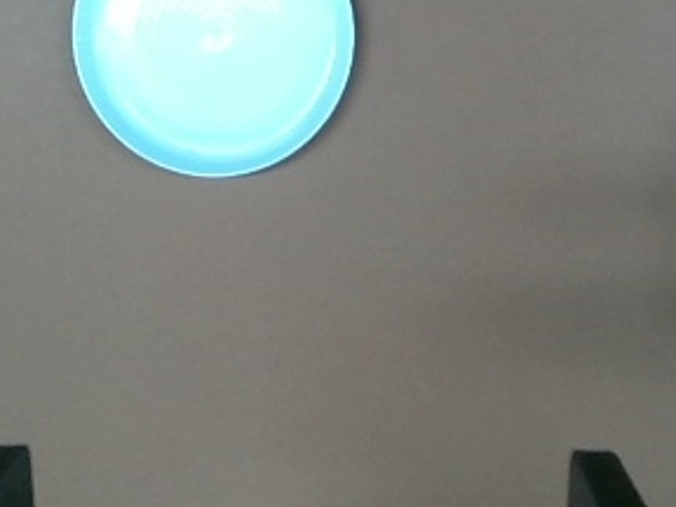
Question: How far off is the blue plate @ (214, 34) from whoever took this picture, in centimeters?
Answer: 59.6

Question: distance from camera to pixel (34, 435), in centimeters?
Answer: 66.6

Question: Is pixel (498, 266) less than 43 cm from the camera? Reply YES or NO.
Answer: NO

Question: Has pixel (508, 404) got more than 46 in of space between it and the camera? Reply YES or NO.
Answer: NO

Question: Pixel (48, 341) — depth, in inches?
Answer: 25.7

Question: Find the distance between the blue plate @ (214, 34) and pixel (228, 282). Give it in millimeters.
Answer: 170

